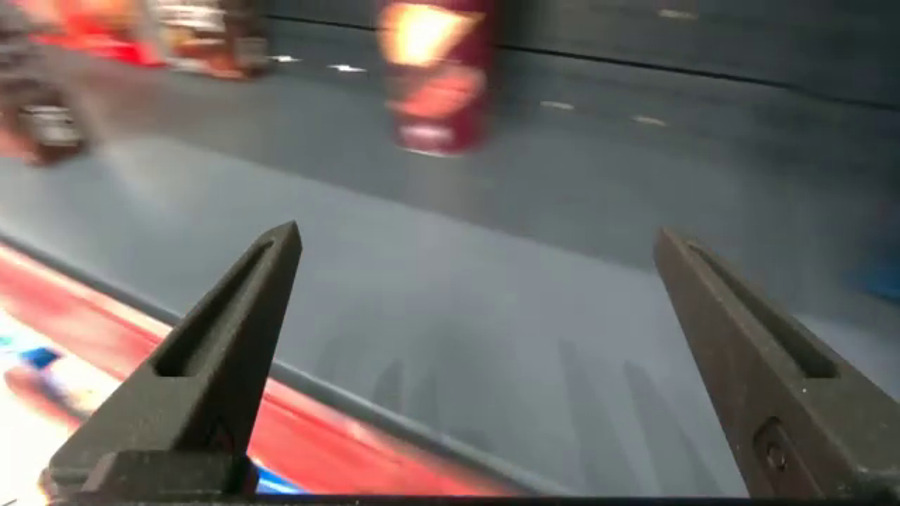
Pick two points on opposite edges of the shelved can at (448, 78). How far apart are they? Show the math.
Physical size ≈ 7.5 cm
Endpoints: (388, 78), (487, 78)
Apparent size = 487 − 388 = 99 px
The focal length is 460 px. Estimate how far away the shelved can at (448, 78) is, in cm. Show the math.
Distance from the camera = focal length × physical size / apparent size = 460 × 7.5 / 99 = 34.8 cm
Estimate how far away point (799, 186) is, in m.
0.33
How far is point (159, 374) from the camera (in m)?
0.08
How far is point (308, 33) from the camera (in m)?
0.47
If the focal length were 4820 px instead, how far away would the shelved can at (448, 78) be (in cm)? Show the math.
Distance from the camera = focal length × physical size / apparent size = 4820 × 7.5 / 99 = 365.2 cm
